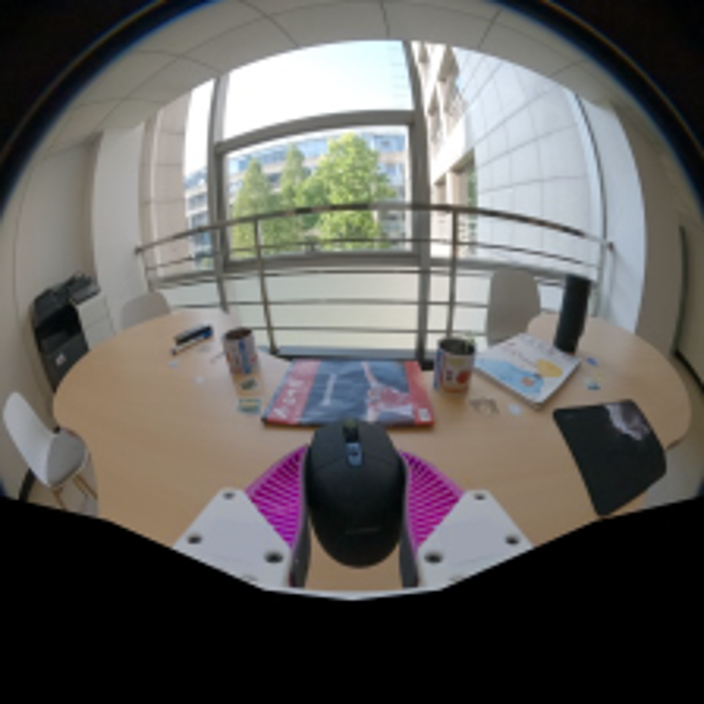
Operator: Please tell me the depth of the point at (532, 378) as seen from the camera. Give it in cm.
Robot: 47.7
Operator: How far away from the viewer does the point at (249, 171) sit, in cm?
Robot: 161.3
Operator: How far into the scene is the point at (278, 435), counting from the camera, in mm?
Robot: 407
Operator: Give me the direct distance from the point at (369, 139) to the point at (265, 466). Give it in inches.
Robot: 74.5
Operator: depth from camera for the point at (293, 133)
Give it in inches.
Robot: 56.3
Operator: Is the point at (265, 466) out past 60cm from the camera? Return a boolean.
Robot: false
